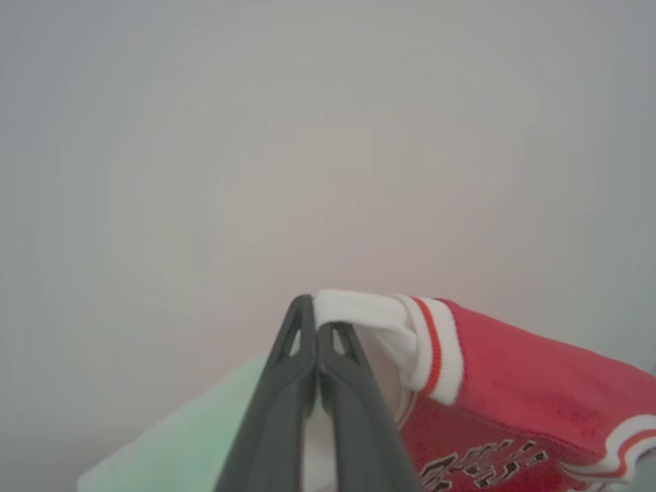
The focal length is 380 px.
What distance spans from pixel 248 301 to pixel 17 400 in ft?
0.598

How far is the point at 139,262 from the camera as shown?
265 millimetres

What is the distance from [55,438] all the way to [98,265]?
0.145 metres

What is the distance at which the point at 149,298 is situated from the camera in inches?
10.72

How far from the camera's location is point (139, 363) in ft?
0.918

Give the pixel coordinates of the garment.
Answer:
[544,392]

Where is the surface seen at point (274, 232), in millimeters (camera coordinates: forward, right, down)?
(294, -41, -10)

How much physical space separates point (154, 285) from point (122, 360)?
64 millimetres

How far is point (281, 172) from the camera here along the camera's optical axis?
28.6 cm

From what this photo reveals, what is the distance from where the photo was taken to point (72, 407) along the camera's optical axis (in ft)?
0.891

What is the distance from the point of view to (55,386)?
26.5 cm

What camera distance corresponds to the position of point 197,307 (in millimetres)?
285

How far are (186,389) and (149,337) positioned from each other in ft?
0.181

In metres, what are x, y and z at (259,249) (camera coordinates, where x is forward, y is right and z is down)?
(0.292, -0.053, 0.003)

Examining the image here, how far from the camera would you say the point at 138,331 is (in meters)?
0.274
